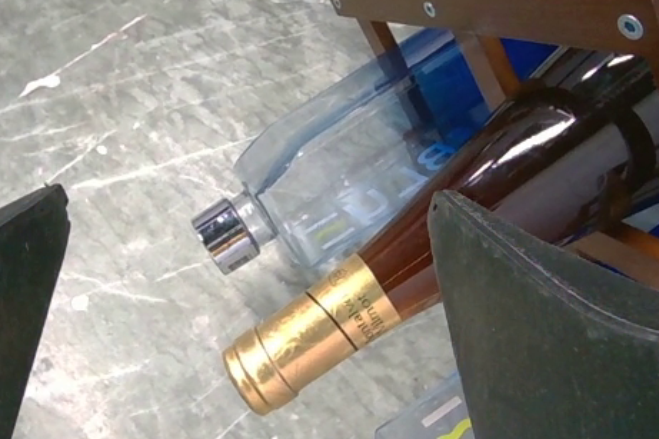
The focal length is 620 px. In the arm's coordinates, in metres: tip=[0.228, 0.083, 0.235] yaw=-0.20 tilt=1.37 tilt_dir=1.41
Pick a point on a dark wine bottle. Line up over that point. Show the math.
Dark wine bottle: at (509, 165)
Where the gripper would land: (294, 295)
Error right in the image ~ 0.080 m
Error up in the image ~ 0.040 m
Image right, in the arm's axes = (cos(yaw), sin(yaw)) = (cos(-0.20), sin(-0.20)) = (0.980, -0.199)
Image up, in the arm's axes = (-sin(yaw), cos(yaw)) = (0.199, 0.980)
Move = error right * image right + error up * image up = 0.080 * (0.980, -0.199) + 0.040 * (0.199, 0.980) = (0.086, 0.023) m
Goal = tip + move = (0.228, 0.083) + (0.086, 0.023) = (0.314, 0.106) m
Length of the move = sqrt(0.086**2 + 0.023**2) = 0.089 m
Lined up to begin with (within 0.02 m)? 0.089 >= 0.02, so no
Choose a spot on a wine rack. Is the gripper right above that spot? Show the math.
Wine rack: at (509, 9)
Where the gripper would land: (294, 295)
Error right in the image ~ 0.081 m
Error up in the image ~ 0.082 m
Image right, in the arm's axes = (cos(yaw), sin(yaw)) = (cos(-0.20), sin(-0.20)) = (0.980, -0.199)
Image up, in the arm's axes = (-sin(yaw), cos(yaw)) = (0.199, 0.980)
Move = error right * image right + error up * image up = 0.081 * (0.980, -0.199) + 0.082 * (0.199, 0.980) = (0.096, 0.064) m
Goal = tip + move = (0.228, 0.083) + (0.096, 0.064) = (0.324, 0.147) m
Length of the move = sqrt(0.096**2 + 0.064**2) = 0.115 m
Lined up (within 0.02 m)? 0.115 >= 0.02, so no
